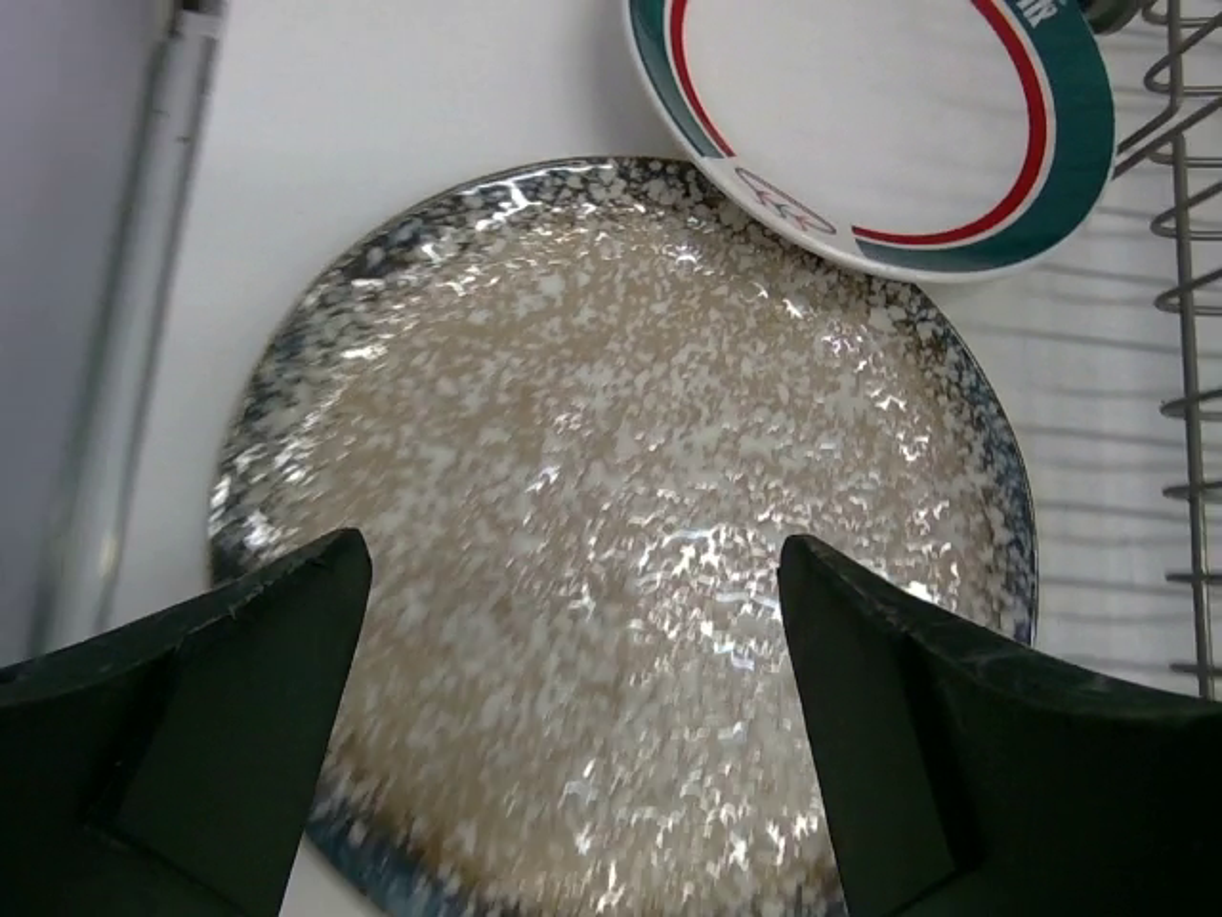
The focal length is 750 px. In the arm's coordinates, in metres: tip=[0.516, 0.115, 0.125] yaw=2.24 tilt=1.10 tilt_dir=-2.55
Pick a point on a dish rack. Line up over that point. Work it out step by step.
Dish rack: at (1165, 138)
Going straight down, the gripper lands at: (537, 581)
Gap right in the picture: about 0.236 m
Gap up in the picture: about 0.170 m
Picture right, in the arm's axes = (cos(yaw), sin(yaw)) = (cos(2.24), sin(2.24)) = (-0.620, 0.784)
Picture up, in the arm's axes = (-sin(yaw), cos(yaw)) = (-0.784, -0.620)
Move = gap right * picture right + gap up * picture up = 0.236 * (-0.620, 0.784) + 0.170 * (-0.784, -0.620) = (-0.280, 0.080) m
Target = tip + move = (0.516, 0.115) + (-0.280, 0.080) = (0.236, 0.195) m
Length of the move = sqrt((-0.280)^2 + 0.080^2) = 0.291 m
Lined up already (within 0.02 m)? 0.291 >= 0.02, so no
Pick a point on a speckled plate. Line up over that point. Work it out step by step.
Speckled plate: at (575, 392)
Going straight down, the gripper lands at: (537, 581)
Gap right in the picture: about 0.012 m
Gap up in the picture: about 0.066 m
Picture right, in the arm's axes = (cos(yaw), sin(yaw)) = (cos(2.24), sin(2.24)) = (-0.620, 0.784)
Picture up, in the arm's axes = (-sin(yaw), cos(yaw)) = (-0.784, -0.620)
Move = gap right * picture right + gap up * picture up = 0.012 * (-0.620, 0.784) + 0.066 * (-0.784, -0.620) = (-0.059, -0.032) m
Target = tip + move = (0.516, 0.115) + (-0.059, -0.032) = (0.457, 0.083) m
Length of the move = sqrt((-0.059)^2 + (-0.032)^2) = 0.067 m
Lined up already (within 0.02 m)? 0.067 >= 0.02, so no
